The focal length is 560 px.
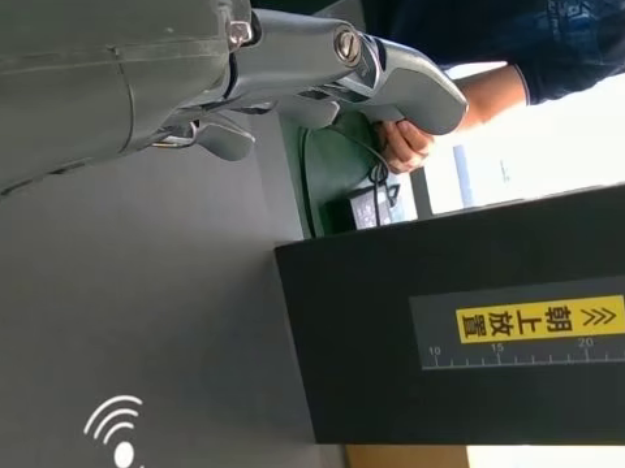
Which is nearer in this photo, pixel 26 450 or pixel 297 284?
pixel 26 450

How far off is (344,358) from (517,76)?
2.626ft

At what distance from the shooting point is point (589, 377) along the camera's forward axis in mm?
315

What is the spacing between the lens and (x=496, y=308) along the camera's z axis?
13.24 inches

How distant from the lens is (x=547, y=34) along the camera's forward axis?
0.969 m

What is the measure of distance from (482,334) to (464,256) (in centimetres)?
4.9

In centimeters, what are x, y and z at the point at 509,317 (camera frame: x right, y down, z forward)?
(11.8, 5.1, 33.3)

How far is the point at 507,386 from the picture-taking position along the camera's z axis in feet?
1.106

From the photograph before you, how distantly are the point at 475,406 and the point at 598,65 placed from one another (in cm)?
84.7

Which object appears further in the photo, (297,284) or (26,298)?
(297,284)

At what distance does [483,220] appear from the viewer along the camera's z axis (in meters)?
0.337

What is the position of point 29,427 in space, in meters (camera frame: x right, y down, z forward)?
(-0.110, 0.075, 0.212)

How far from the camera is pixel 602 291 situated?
30.9 cm

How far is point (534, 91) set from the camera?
102.8 centimetres

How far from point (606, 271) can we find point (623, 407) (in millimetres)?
79

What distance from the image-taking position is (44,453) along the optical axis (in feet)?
0.709

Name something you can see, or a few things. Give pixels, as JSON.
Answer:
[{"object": "platform", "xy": [152, 339]}]
